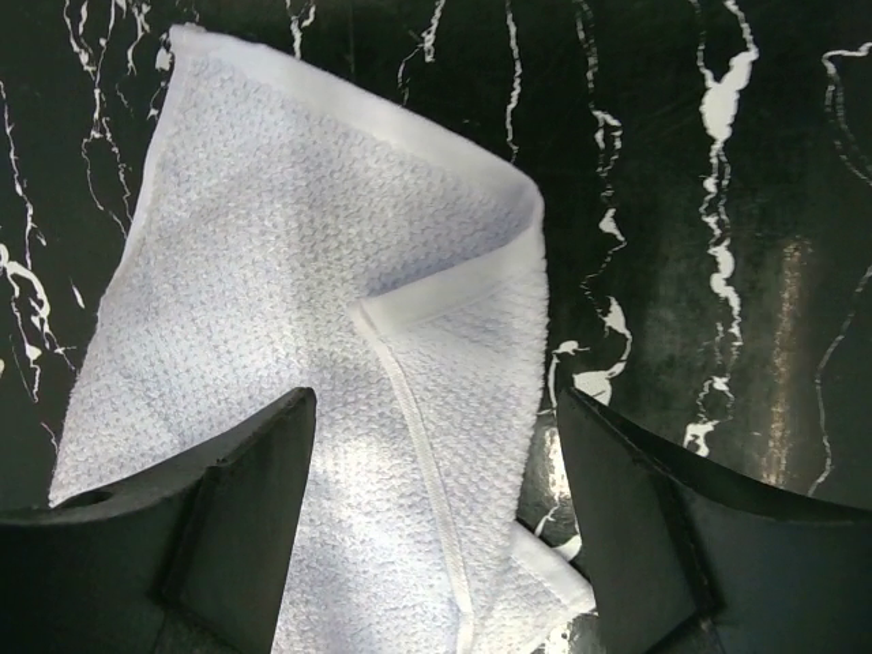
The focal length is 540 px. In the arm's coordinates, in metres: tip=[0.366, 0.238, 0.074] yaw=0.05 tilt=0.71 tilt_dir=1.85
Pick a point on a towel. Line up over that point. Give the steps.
Towel: pixel (324, 241)
Going straight down, the gripper lands at: (461, 362)
Gap right in the picture ≈ -0.052 m
Gap up in the picture ≈ 0.044 m
Picture right, in the arm's axes = (cos(yaw), sin(yaw)) = (cos(0.05), sin(0.05)) = (0.999, 0.050)
Picture up, in the arm's axes = (-sin(yaw), cos(yaw)) = (-0.050, 0.999)
Move = gap right × picture right + gap up × picture up = -0.052 × (0.999, 0.050) + 0.044 × (-0.050, 0.999) = (-0.054, 0.041) m
New position = tip + move = (0.366, 0.238) + (-0.054, 0.041) = (0.312, 0.279) m
Distance to move = √((-0.054)² + 0.041²) = 0.068 m
Already lined up (within 0.02 m)? 0.068 ≥ 0.02, so no
